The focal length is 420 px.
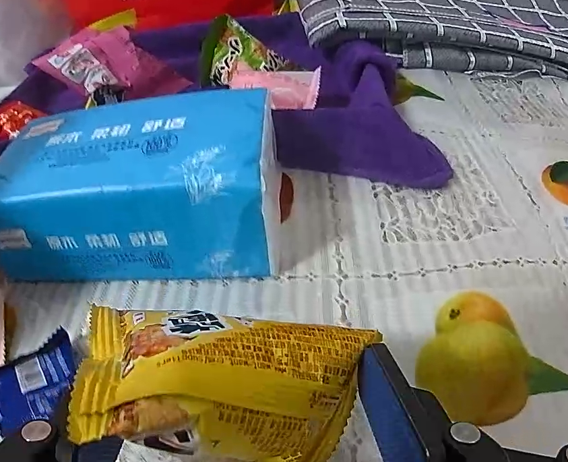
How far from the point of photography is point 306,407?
101 millimetres

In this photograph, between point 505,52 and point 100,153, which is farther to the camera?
point 505,52

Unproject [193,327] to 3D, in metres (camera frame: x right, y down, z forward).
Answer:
(-0.023, 0.025, 0.103)

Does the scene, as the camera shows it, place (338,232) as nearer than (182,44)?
Yes

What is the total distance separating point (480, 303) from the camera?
175 mm

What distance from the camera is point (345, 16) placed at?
312 mm

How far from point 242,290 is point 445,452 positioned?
135 mm

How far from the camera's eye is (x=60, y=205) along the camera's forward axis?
0.167 meters

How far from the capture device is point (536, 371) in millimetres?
147

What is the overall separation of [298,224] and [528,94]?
269 mm

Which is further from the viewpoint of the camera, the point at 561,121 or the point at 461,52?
the point at 461,52

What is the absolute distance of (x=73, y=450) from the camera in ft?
0.210

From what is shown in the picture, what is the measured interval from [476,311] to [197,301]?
129mm

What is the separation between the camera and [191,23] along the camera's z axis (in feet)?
1.268

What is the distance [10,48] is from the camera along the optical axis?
14.54 inches

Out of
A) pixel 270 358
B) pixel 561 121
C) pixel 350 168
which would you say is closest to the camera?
pixel 270 358

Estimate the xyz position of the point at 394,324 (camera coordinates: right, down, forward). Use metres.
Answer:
(0.048, 0.040, 0.172)

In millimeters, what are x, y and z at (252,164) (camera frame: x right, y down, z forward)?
(-13, -27, 166)

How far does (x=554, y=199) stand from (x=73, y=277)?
28.6 centimetres

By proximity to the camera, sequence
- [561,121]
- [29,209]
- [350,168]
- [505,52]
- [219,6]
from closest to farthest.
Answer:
[29,209], [350,168], [561,121], [505,52], [219,6]

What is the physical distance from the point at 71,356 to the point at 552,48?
44.9 cm

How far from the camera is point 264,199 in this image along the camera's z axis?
0.167 metres
